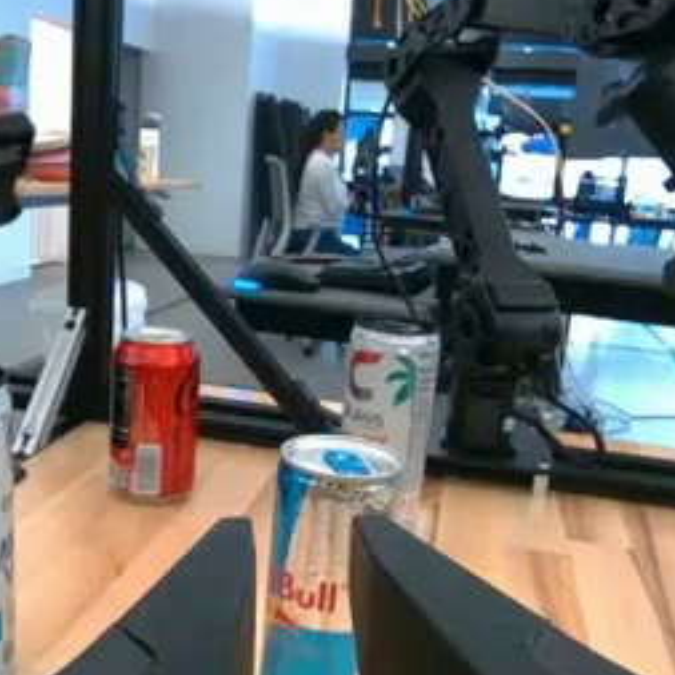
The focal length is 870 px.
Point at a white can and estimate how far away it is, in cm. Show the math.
Pixel: (385, 398)
Edges: (342, 417), (429, 426)
Span in pixels = √((429 - 342)² + (426 - 417)²) = 87 px
Physical span ≈ 5.6 cm
Distance from the camera = focal length · physical span / span in pixels = 870 · 5.6 / 87 = 56.0 cm
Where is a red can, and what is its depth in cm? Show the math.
Pixel: (156, 385)
Edges: (150, 500), (158, 327)
Span in pixels = √((158 - 150)² + (500 - 327)²) = 173 px
Physical span ≈ 12.4 cm
Distance from the camera = focal length · physical span / span in pixels = 870 · 12.4 / 173 = 62.4 cm
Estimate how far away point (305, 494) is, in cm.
34.5
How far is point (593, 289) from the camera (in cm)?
114.1
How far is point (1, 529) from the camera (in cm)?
37.6
